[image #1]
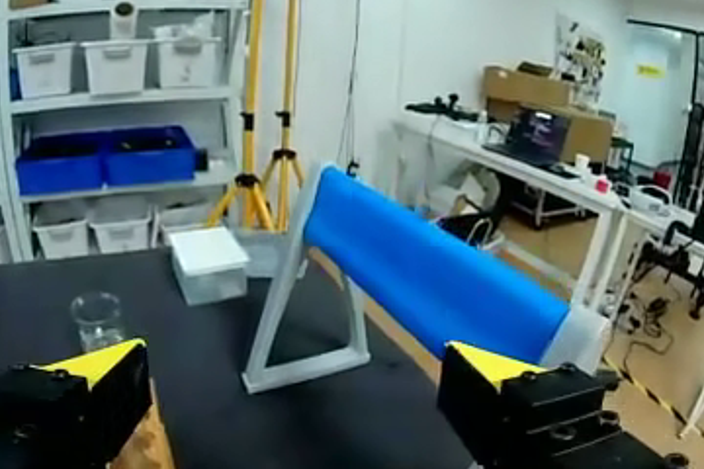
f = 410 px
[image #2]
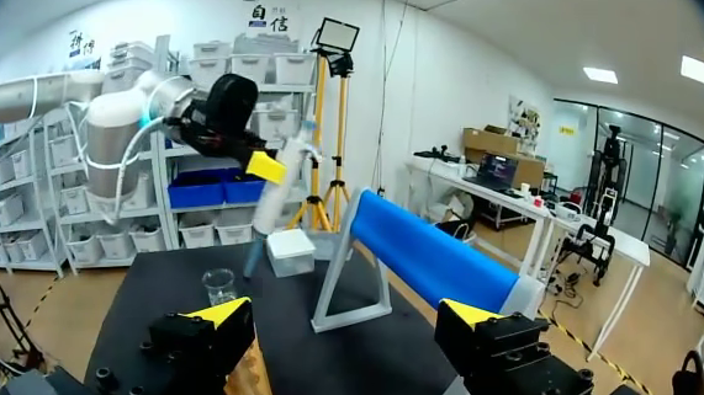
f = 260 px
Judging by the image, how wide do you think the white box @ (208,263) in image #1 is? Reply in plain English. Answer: Around 11.3 centimeters across.
